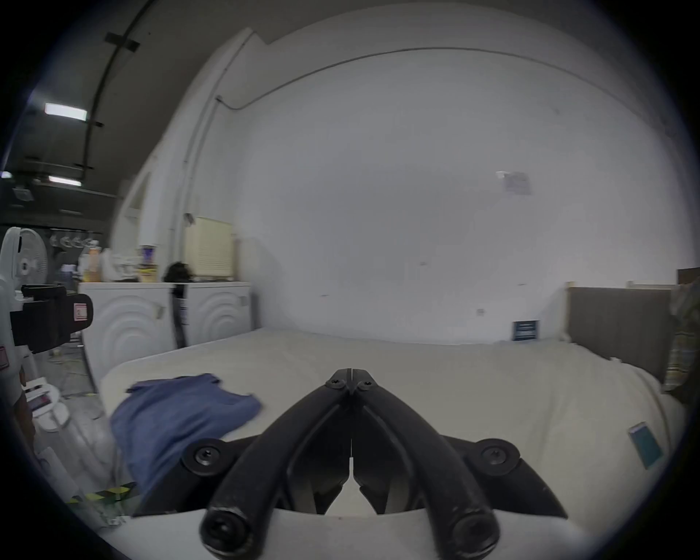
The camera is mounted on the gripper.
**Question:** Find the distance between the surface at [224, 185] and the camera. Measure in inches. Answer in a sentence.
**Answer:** The camera is separated from the surface at [224, 185] by 74.5 inches.

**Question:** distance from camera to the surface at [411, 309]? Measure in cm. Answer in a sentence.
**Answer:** In this image, the depth of the surface at [411, 309] is roughly 118.5 centimeters.

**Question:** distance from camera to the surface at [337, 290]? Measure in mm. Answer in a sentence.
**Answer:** The z-distance from the camera to the surface at [337, 290] is 1367 millimeters.

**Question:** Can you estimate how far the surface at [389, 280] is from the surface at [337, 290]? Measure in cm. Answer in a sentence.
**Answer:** distance from the surface at [337, 290] to the surface at [389, 280] is roughly 35.7 centimeters

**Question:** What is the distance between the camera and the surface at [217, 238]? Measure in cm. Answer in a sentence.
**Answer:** The distance from the camera to the surface at [217, 238] is 141.9 centimeters.

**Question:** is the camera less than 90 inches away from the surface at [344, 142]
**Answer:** Yes

